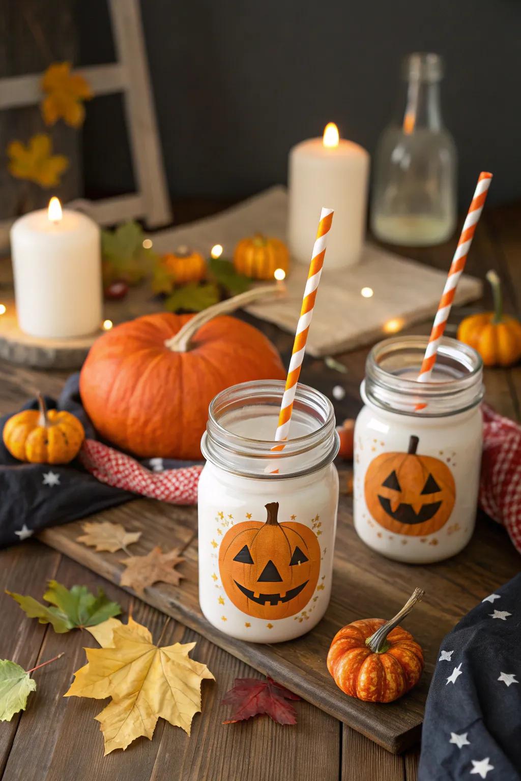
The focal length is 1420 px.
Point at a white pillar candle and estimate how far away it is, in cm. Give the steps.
Location: (330, 190)
Endpoints: (325, 269), (330, 122)
Span in the image = √((330 − 325)² + (269 − 122)²) = 147 px
Real span ≈ 13.3 cm
Distance = focal length × real span ÷ span in the image = 1420 × 13.3 ÷ 147 = 128.5 cm
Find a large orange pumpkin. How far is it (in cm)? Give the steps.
Location: (169, 379)
Endpoints: (87, 413), (265, 338)
Span in the image = √((265 − 87)² + (413 − 338)²) = 193 px
Real span ≈ 13.2 cm
Distance = focal length × real span ÷ span in the image = 1420 × 13.2 ÷ 193 = 97.1 cm
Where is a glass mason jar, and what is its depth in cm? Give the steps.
Location: (268, 514)
Endpoints: (263, 640), (270, 380)
Span in the image = √((270 − 263)² + (640 − 380)²) = 260 px
Real span ≈ 14.6 cm
Distance = focal length × real span ÷ span in the image = 1420 × 14.6 ÷ 260 = 79.7 cm
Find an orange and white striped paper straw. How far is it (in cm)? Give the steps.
Location: (302, 326)
Endpoints: (279, 448), (328, 209)
Span in the image = √((328 − 279)² + (448 − 209)²) = 244 px
Real span ≈ 13.1 cm
Distance = focal length × real span ÷ span in the image = 1420 × 13.1 ÷ 244 = 76.2 cm
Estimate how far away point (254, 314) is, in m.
1.218
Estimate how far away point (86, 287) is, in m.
1.130
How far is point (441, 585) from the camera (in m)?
0.868
